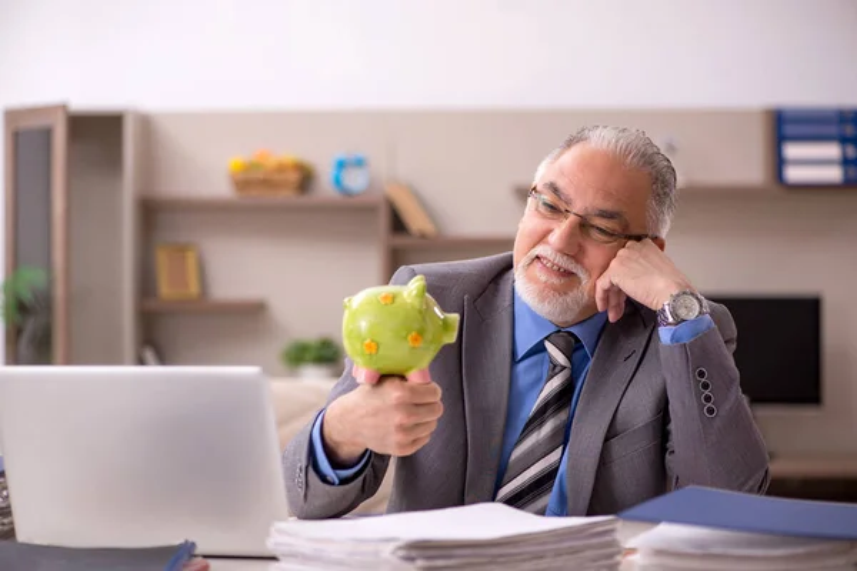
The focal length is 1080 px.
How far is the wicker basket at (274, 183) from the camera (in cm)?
508.2
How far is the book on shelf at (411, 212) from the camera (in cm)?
507.4
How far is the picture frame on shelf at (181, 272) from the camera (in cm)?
519.9
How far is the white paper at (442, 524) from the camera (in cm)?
103.6
